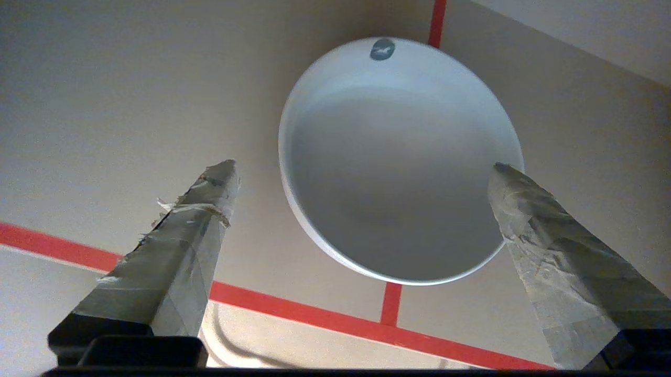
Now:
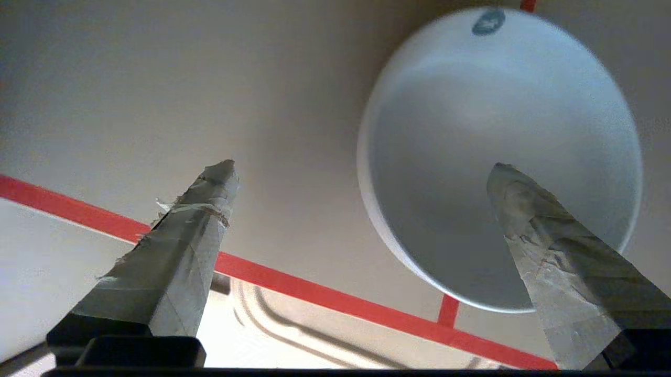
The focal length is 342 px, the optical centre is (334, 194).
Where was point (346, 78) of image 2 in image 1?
[276, 107]
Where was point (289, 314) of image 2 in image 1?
[247, 345]
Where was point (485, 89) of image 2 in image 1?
[394, 106]
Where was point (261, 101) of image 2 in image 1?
[199, 130]
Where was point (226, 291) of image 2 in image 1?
hidden
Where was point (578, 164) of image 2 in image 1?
[478, 160]
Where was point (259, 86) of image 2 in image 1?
[197, 118]
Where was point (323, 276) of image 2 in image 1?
[265, 286]
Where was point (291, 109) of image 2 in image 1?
[227, 136]
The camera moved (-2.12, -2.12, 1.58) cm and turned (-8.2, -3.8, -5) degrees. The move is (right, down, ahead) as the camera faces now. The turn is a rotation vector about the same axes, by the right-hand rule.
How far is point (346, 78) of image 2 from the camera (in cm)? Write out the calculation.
Match in image 1: (276, 107)
Lens distortion: small
Without the rotation = (276, 107) rotated by (8.2, 3.8, 5) degrees = (307, 50)
Parallax in x = 307 - 346 = -39 px
Pixels from centre = 307 - 334 = -27 px
Depth = (focal length · move right - pixels from centre · move ahead) / parallax = (342 · (-2.12) - (-27) · 1.58) / (-39) = (-725.04 - (-42.66)) / (-39) = -682.38 / (-39) = 17.5 cm
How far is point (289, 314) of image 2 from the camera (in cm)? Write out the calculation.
Match in image 1: (247, 345)
Lens distortion: small
Without the rotation = (247, 345) rotated by (8.2, 3.8, 5) degrees = (264, 281)
Parallax in y = 281 - 314 = -33 px
Pixels from centre = 281 - 194 = 87 px
Depth = (focal length · move down - pixels from centre · move ahead) / parallax = (342 · (-2.12) - 87 · 1.58) / (-33) = (-725.04 - 137.46) / (-33) = -862.5 / (-33) = 26.1 cm
